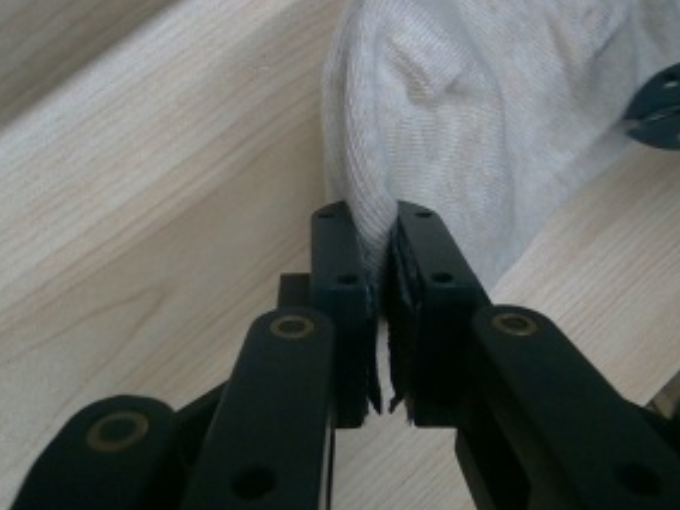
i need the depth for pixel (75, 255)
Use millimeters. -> Approximately 119 mm.
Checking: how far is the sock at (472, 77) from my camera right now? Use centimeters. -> Approximately 11.2 cm.
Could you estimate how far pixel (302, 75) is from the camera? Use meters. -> Approximately 0.131 m.
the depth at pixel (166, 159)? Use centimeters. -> Approximately 12.3 cm.
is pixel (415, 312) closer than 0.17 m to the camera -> Yes.
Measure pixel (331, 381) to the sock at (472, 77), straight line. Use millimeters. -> Approximately 77 mm.
